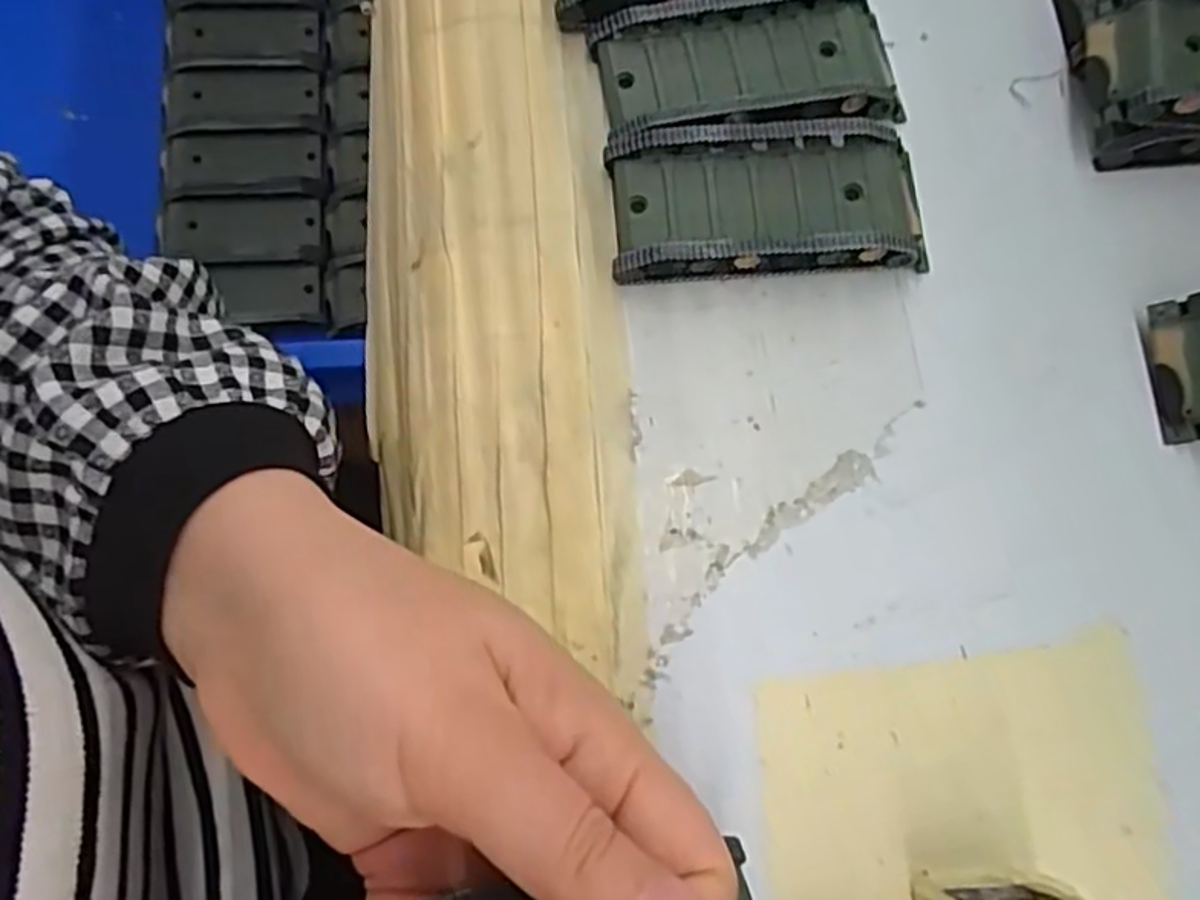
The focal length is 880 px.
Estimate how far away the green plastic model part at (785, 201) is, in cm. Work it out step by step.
Opposite edges: (613, 206), (916, 193)
Physical span: about 9.3 cm
Apparent span = sqrt((916 - 613)^2 + (206 - 193)^2) = 303 px
Depth = focal length * physical span / apparent span = 880 * 9.3 / 303 = 27.0 cm
